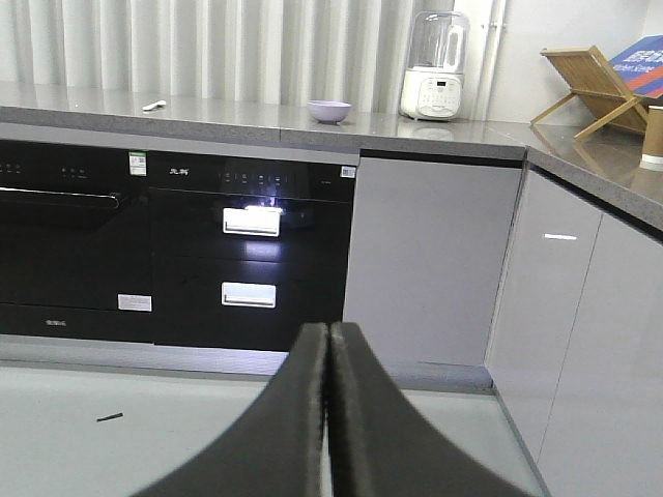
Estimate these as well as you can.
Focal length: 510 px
Measured from the camera, the closer of the spot at column 166, row 234 and the spot at column 371, row 77 is the spot at column 166, row 234.
Between the spot at column 282, row 30 and the spot at column 204, row 178, the object deeper in the scene is the spot at column 282, row 30.
Between the spot at column 517, row 467 and the spot at column 163, row 79, the one that comes first in depth is the spot at column 517, row 467.
The spot at column 454, row 182 has a depth from the camera of 1.5 metres.
The real-world distance between the spot at column 204, row 178 and the spot at column 454, row 182 is approximately 0.7 metres.
